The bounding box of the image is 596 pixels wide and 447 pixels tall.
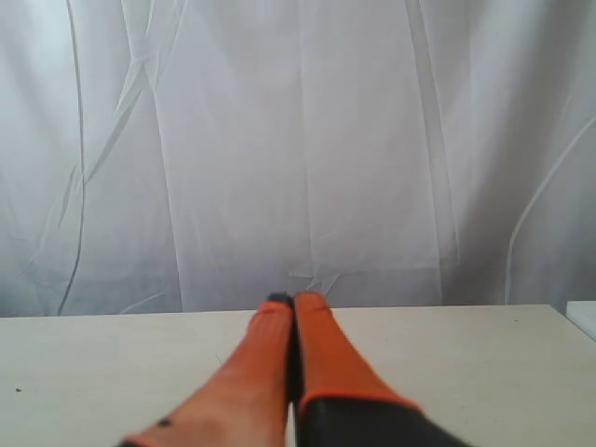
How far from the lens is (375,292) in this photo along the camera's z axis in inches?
32.84

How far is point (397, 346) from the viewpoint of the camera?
0.60 m

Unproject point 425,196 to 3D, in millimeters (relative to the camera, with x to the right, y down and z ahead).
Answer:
(219, -14, 783)

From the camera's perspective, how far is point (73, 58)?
754 mm

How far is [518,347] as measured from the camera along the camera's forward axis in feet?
1.93

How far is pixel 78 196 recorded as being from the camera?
0.83m

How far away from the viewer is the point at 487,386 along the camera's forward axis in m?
0.51

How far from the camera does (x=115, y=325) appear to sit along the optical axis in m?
0.69

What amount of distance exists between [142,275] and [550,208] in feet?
2.39

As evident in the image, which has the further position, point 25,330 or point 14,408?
point 25,330

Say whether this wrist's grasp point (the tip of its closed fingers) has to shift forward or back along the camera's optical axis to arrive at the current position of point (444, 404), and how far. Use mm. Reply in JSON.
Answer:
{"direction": "forward", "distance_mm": 362}

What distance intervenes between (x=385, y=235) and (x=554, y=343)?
0.986 feet

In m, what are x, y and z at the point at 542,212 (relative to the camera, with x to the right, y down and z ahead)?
(0.415, 0.015, 0.783)

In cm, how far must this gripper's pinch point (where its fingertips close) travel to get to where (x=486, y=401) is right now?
45.1

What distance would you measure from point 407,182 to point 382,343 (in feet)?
0.94

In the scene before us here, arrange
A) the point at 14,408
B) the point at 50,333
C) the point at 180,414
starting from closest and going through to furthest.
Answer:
1. the point at 180,414
2. the point at 14,408
3. the point at 50,333

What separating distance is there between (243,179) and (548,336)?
51.2 cm

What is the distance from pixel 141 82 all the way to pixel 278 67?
9.02 inches

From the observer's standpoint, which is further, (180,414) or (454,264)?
(454,264)

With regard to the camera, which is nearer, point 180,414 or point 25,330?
point 180,414

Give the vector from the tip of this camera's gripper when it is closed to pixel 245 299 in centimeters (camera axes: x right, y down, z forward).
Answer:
(-9.5, 14.5, 73.4)

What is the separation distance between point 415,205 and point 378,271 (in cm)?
13.7

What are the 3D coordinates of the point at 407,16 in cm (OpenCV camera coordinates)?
(16.9, -28.7, 70.5)

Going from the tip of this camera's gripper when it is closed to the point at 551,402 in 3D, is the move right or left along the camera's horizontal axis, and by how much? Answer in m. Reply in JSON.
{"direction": "right", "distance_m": 0.265}

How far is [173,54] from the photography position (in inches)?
29.23

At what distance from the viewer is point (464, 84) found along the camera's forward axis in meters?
0.73

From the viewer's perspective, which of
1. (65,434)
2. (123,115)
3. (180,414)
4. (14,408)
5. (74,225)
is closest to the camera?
(180,414)
